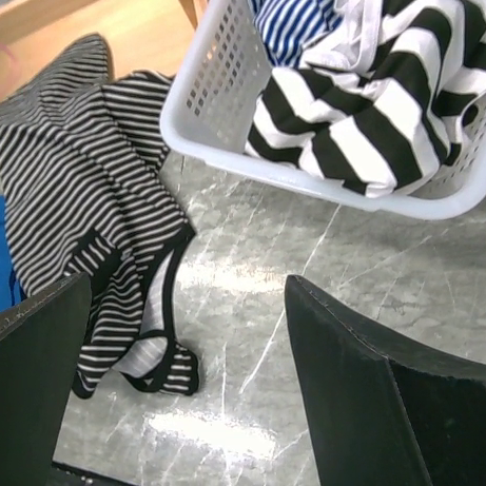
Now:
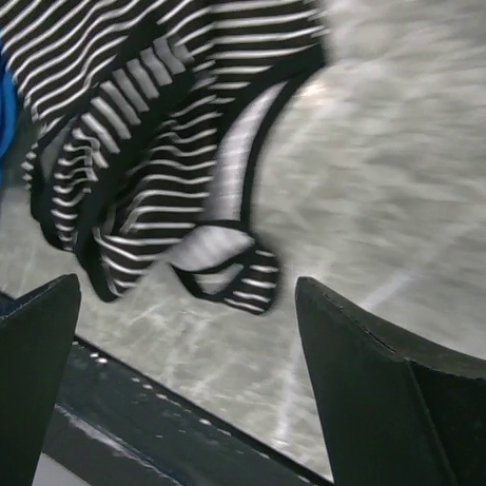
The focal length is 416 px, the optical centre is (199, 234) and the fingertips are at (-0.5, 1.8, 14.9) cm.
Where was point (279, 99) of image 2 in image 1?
[173, 260]
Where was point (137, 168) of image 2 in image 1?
[95, 311]
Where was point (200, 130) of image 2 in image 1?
[131, 285]
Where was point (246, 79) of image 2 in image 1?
[152, 254]
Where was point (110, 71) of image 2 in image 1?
[72, 257]
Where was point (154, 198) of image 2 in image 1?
[107, 323]
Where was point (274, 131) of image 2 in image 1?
[174, 277]
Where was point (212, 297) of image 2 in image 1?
[154, 388]
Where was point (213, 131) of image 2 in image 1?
[138, 284]
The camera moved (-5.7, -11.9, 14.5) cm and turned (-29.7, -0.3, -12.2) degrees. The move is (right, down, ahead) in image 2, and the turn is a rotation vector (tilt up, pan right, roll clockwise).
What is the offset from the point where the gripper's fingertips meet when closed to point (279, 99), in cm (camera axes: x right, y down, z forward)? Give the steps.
In image 1: (173, 260)
Lens distortion: small
Without the rotation = (173, 260) rotated by (29.7, 0.3, 12.2) degrees = (192, 25)
Parallax in x = 192 − 279 = -87 px
Pixels from centre = 192 − 199 = -7 px
Depth = (focal length × move right − pixels from centre × move ahead) ÷ parallax = (416 × (-5.7) − (-7) × 14.5) ÷ (-87) = (-2371.2 − (-101.5)) ÷ (-87) = -2269.7 ÷ (-87) = 26.1 cm
Right of the camera = (x − centre x) × depth ÷ focal length = (279 − 199) × 26.1 ÷ 416 = 5.0 cm
Down from the camera = (y − centre y) × depth ÷ focal length = (99 − 234) × 26.1 ÷ 416 = -8.5 cm
Offset = (right, down, depth) − fingertips = (5.0, -8.5, 26.1) − (-0.5, 1.8, 14.9) = (5.5, -10.3, 11.2) cm
If I closed now, would that point be between the fingertips? no
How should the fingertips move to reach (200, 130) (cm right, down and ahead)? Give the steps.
In image 1: (131, 285)
Lens distortion: small
Without the rotation = (131, 285) rotated by (29.7, 0.3, 12.2) degrees = (142, 44)
Parallax in y = 44 − 130 = -86 px
Pixels from centre = 44 − 234 = -190 px
Depth = (focal length × move down − pixels from centre × move ahead) ÷ parallax = (416 × (-11.9) − (-190) × 14.5) ÷ (-86) = (-4950.4 − (-2755)) ÷ (-86) = -2195.4 ÷ (-86) = 25.5 cm
Right of the camera = (x − centre x) × depth ÷ focal length = (200 − 199) × 25.5 ÷ 416 = 0.1 cm
Down from the camera = (y − centre y) × depth ÷ focal length = (130 − 234) × 25.5 ÷ 416 = -6.4 cm
Offset = (right, down, depth) − fingertips = (0.1, -6.4, 25.5) − (-0.5, 1.8, 14.9) = (0.6, -8.2, 10.6) cm
If I closed now, would that point be between the fingertips? no
